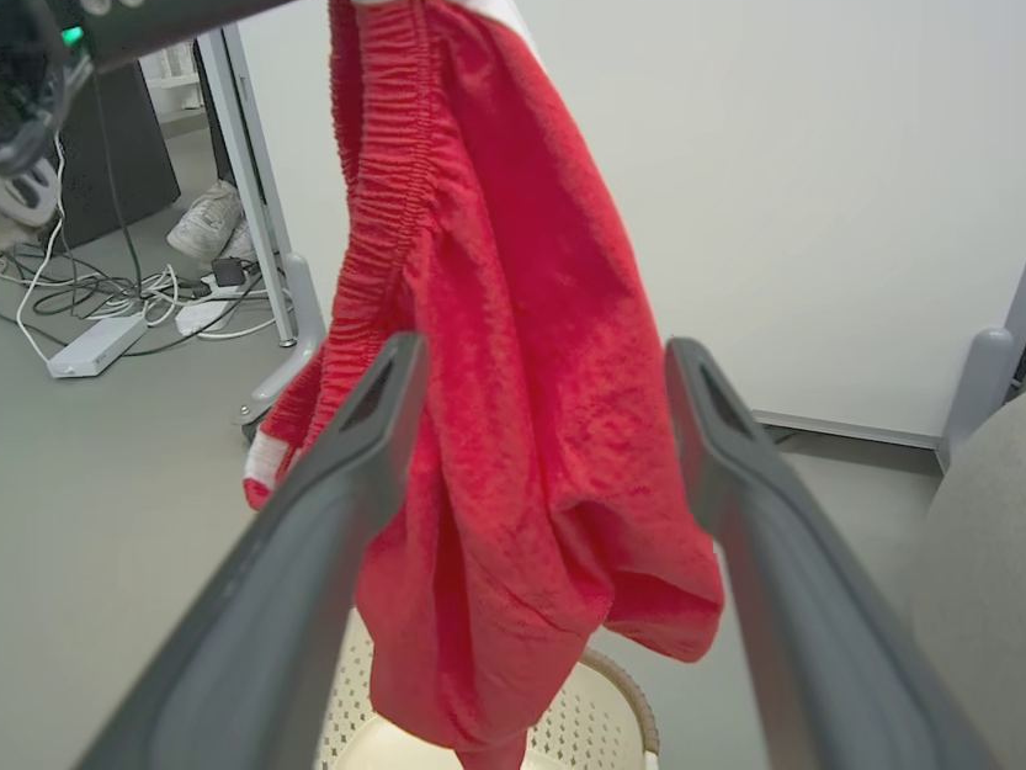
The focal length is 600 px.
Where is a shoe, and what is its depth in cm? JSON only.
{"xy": [203, 222], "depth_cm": 140.5}
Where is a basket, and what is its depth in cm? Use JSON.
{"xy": [604, 721], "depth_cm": 44.6}
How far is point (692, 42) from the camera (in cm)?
62.1
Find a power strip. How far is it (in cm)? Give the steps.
Pixel: (92, 345)
Opposite edges: (58, 379), (142, 313)
Size in pixels = sqrt((142 - 58)**2 + (379 - 313)**2) = 107 px
True size ~ 21.0 cm
Distance from the camera = focal length * true size / size in pixels = 600 * 21.0 / 107 = 117.8 cm
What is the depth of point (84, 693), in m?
0.584
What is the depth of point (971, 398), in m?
0.709
